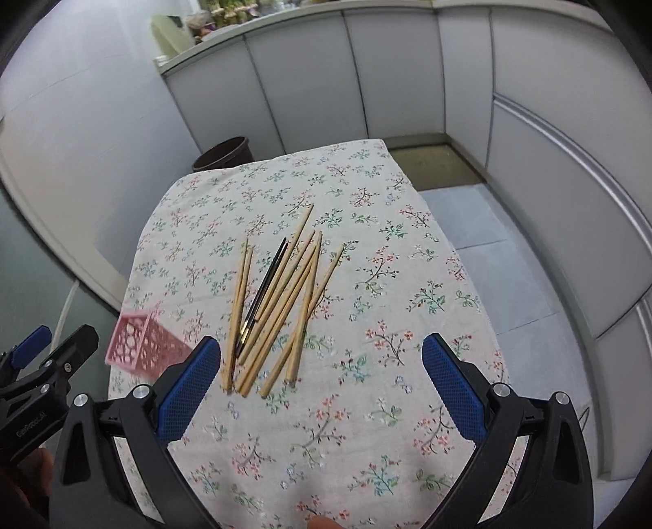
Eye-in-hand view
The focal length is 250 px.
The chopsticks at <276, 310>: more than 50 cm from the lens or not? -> No
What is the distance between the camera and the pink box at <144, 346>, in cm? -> 23.0 cm
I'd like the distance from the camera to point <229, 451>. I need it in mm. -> 224 mm
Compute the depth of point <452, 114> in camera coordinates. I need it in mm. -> 869 mm
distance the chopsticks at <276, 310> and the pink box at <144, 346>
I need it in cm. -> 18.3 cm
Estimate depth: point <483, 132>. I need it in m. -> 0.688 m
